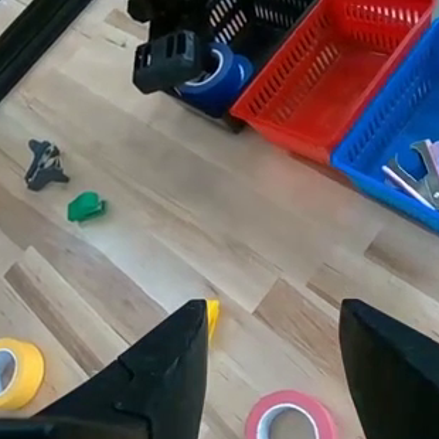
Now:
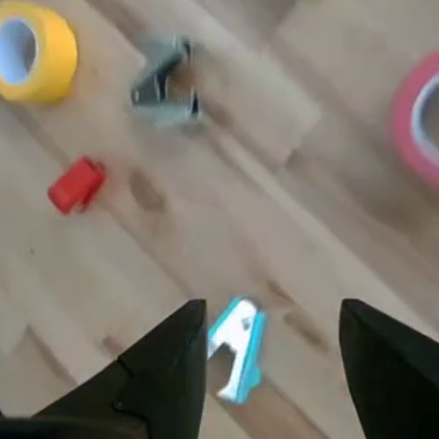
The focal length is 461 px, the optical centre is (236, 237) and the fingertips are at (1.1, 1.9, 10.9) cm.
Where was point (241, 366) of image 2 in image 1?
out of view
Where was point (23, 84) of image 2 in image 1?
out of view
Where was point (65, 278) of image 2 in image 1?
out of view
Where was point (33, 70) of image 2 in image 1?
[8, 387]
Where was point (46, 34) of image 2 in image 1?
[24, 362]
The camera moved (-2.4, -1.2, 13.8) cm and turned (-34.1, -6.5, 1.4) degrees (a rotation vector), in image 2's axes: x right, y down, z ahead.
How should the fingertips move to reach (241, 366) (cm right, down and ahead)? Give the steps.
Match in image 1: out of view, so can't triangulate
Depth by eye ≈ 27.9 cm
Right of the camera = (x - centre x) × depth / focal length = (241 - 236) × 27.9 / 461 = 0.3 cm
Down from the camera = (y - centre y) × depth / focal length = (366 - 237) × 27.9 / 461 = 7.8 cm
Offset = (right, down, depth) - fingertips = (0.3, 7.8, 27.9) - (1.1, 1.9, 10.9) = (-0.8, 5.9, 17.0) cm
Between the fingers? no
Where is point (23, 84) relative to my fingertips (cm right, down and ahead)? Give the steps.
Match in image 1: out of view, so can't triangulate
Depth by eye ≈ 29.3 cm
Right of the camera ≈ -13.7 cm
Down from the camera ≈ -9.9 cm
Offset = (right, down, depth) - fingertips = (-13.7, -9.9, 29.3) - (1.1, 1.9, 10.9) = (-14.8, -11.8, 18.4) cm
Between the fingers? no
